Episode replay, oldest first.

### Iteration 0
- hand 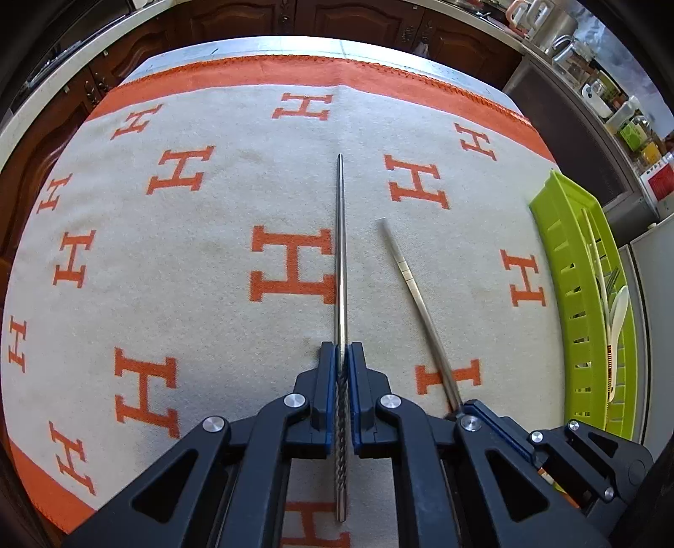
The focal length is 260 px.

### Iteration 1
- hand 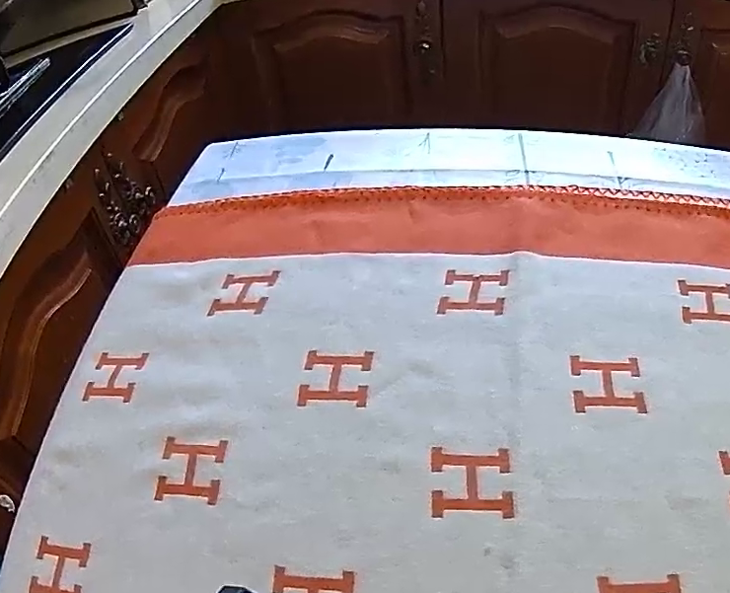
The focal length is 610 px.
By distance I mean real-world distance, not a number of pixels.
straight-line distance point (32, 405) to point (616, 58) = 0.945 m
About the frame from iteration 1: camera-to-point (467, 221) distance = 0.487 m
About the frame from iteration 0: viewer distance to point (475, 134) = 0.215 m
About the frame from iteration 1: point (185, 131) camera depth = 0.857 m
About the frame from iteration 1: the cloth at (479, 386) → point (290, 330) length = 0.142 m
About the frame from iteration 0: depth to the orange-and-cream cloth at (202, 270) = 0.131 m
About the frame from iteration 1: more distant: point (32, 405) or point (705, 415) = point (32, 405)
